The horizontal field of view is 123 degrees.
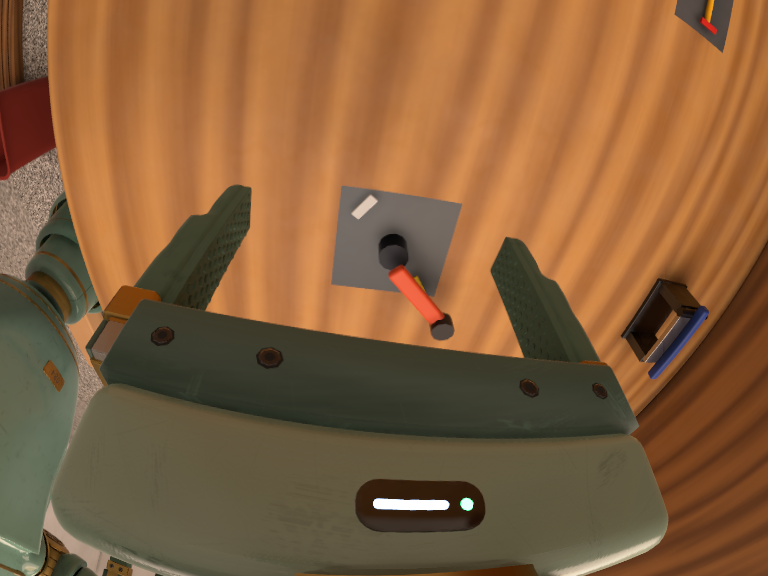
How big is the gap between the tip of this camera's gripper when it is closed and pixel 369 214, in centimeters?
12.8

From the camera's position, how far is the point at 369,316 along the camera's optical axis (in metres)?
0.340

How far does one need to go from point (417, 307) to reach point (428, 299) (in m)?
0.011

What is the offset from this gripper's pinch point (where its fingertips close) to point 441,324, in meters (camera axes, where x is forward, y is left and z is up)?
(0.137, -0.049, -0.055)

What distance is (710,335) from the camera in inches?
14.86

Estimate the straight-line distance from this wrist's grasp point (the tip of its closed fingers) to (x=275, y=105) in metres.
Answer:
0.143

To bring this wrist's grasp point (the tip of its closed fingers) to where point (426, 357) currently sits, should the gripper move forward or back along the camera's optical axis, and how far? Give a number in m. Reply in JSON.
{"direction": "back", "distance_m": 0.083}

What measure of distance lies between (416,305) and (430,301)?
0.038ft

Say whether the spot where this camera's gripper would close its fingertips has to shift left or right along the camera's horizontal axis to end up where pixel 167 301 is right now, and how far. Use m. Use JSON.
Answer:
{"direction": "left", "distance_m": 0.053}

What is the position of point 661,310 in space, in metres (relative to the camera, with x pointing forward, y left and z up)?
(0.342, -0.336, -0.027)

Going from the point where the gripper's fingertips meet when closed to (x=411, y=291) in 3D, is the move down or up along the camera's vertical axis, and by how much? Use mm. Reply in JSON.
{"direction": "down", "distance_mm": 28}

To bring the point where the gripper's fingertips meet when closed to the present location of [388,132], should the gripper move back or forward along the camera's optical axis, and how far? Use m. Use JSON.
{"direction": "forward", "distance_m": 0.084}

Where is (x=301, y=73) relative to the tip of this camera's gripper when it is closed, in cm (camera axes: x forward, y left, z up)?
(5.6, 5.3, 11.9)

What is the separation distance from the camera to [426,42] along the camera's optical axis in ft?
0.641

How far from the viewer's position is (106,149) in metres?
0.223

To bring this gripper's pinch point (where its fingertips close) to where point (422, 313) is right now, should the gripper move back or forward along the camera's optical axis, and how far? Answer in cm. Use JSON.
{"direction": "forward", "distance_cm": 13.7}

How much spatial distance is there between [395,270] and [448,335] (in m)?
0.076

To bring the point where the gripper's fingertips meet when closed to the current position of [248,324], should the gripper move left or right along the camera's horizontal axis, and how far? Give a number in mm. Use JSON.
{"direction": "left", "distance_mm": 23}

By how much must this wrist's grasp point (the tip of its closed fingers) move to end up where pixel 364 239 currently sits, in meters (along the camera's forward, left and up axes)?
(0.138, 0.014, 0.014)

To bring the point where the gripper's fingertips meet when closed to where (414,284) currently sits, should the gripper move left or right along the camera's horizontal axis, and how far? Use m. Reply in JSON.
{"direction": "right", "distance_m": 0.025}
